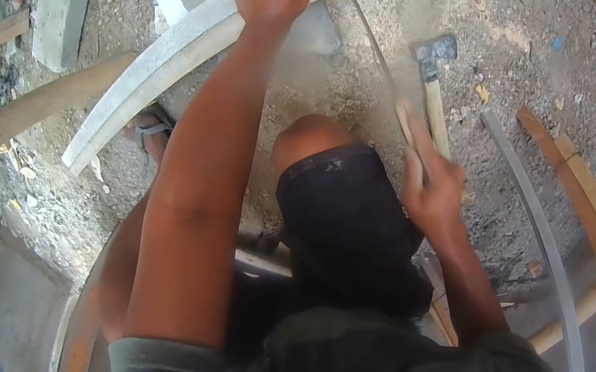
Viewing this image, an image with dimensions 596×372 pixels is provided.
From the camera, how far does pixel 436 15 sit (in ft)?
1.243

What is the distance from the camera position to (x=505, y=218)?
71.2 cm

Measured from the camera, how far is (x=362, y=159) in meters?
0.325

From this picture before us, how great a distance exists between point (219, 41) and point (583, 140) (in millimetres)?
1070

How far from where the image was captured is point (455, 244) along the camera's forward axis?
0.963 feet

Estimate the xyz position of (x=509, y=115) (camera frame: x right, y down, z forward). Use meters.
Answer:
(0.519, -0.172, 0.495)

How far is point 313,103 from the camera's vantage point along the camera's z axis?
0.527m

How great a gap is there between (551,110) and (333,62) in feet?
2.080

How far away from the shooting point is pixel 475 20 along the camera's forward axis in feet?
1.222

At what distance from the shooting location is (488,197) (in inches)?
26.05

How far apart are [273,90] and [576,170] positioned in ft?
2.158

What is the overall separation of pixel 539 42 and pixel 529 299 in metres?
1.400

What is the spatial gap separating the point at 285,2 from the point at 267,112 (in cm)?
30.8

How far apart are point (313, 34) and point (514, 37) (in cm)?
45.9

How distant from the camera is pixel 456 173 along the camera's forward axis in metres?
0.263

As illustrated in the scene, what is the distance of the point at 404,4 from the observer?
376 mm

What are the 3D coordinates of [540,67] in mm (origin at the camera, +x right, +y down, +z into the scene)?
(590, -292, 409)

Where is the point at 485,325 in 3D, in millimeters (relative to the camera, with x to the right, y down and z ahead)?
(259, 217, 284)
